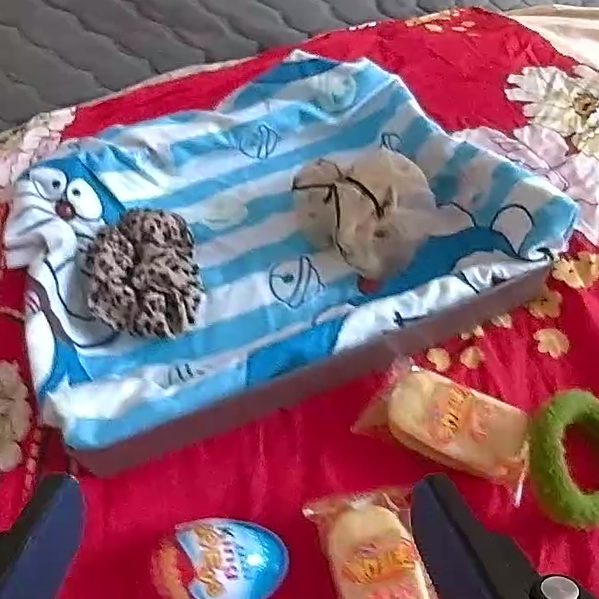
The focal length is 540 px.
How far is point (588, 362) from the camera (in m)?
0.281
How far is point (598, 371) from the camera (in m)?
0.275
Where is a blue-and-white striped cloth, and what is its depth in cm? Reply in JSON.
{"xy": [282, 304], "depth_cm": 34.0}
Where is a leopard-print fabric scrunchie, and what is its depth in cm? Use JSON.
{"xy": [146, 285], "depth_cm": 32.7}
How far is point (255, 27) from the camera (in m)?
0.571
